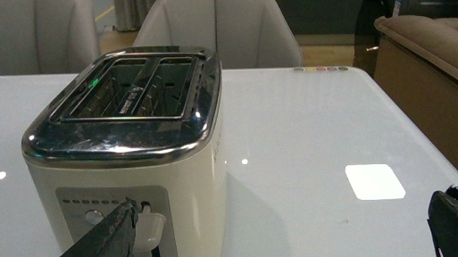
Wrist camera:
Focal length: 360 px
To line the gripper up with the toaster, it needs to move 3.6 inches left.
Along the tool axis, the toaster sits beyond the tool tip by 6.3 inches.
